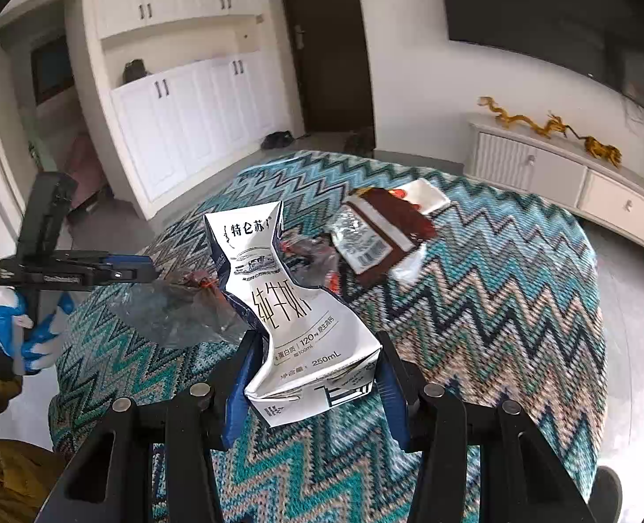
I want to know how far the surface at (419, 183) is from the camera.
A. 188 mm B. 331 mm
B. 331 mm
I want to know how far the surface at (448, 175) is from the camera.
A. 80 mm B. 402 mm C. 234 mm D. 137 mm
B. 402 mm
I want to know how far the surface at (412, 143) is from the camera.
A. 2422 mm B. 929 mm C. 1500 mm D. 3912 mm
C. 1500 mm
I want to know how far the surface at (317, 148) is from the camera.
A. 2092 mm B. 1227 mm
A. 2092 mm
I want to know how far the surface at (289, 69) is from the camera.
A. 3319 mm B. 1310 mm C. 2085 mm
C. 2085 mm
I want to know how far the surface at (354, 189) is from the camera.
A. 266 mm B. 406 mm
B. 406 mm
